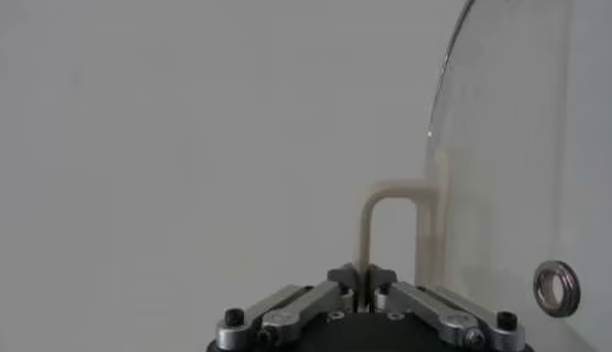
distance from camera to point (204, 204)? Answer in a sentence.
The scene depth at point (204, 204) is 53.4 cm.
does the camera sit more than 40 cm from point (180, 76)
yes
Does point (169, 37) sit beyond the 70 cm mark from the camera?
no
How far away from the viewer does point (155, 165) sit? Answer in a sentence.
In camera coordinates, point (155, 165) has a depth of 52.9 cm.
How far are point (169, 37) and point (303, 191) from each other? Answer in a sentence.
The vector from point (169, 37) to point (303, 191) has a length of 24.8 cm.
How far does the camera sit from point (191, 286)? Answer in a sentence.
In this image, the depth of point (191, 286) is roughly 54.6 cm.
